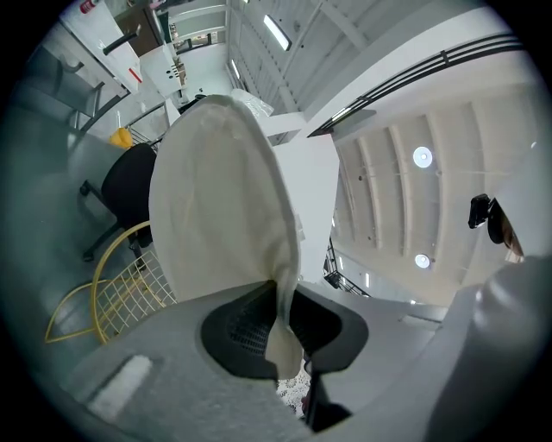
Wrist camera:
Taking depth into account, the point at (301,224) and the point at (319,233) are 64 cm apart.
The point at (319,155) lies at a distance from the point at (314,165) of about 32 cm.
The point at (304,166) has a depth from the camera of 295 cm.
The distance separating the point at (322,222) and the point at (298,166) is roughly 152 cm.
The distance from the camera to the point at (298,166) is 291 cm.
From the viewpoint of this photo, the point at (319,233) is 332 cm away.
